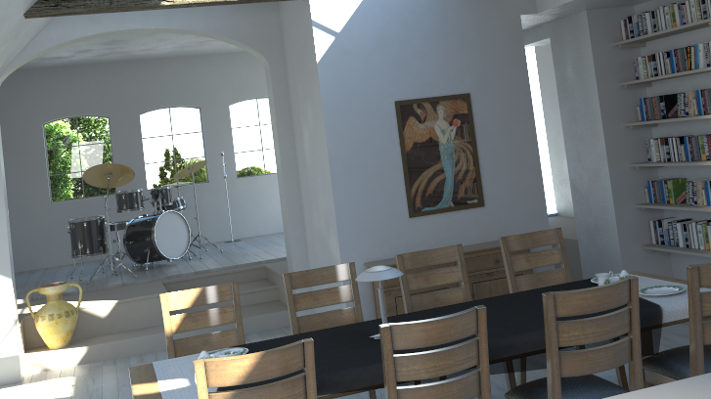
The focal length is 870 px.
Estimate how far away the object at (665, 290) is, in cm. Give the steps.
Opposite edges: (639, 291), (685, 289)
True size ≈ 24.9 cm
Apparent size = √((685 - 639)² + (291 - 289)²) = 46 px
Depth = focal length · true size / apparent size = 870 · 24.9 / 46 = 470.9 cm
